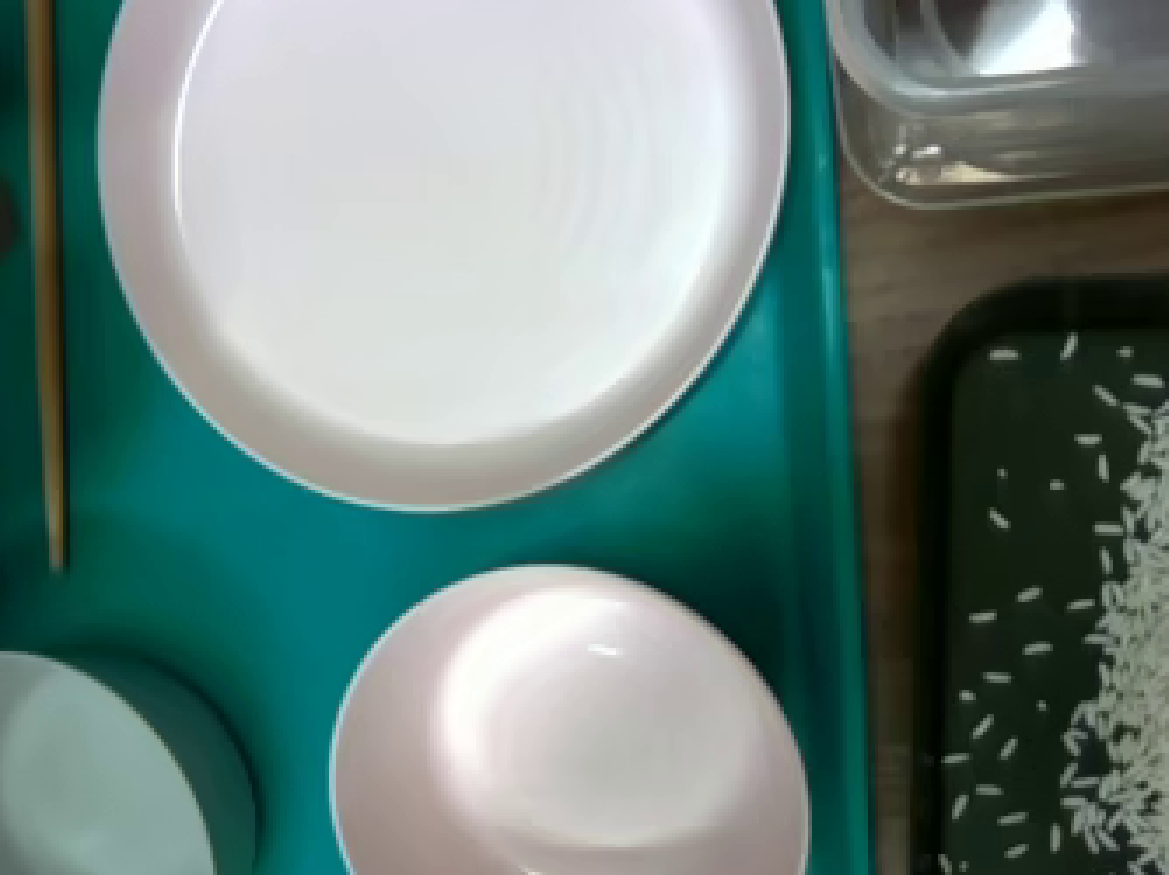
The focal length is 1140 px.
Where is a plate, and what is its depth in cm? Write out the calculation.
Location: (446, 190)
Opposite edges: (103, 220), (775, 220)
Apparent size = 775 - 103 = 672 px
True size ≈ 18.2 cm
Distance from the camera = focal length × true size / apparent size = 1140 × 18.2 / 672 = 30.9 cm
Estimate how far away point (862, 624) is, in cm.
28.5
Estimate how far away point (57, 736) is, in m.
0.366
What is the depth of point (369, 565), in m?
0.331
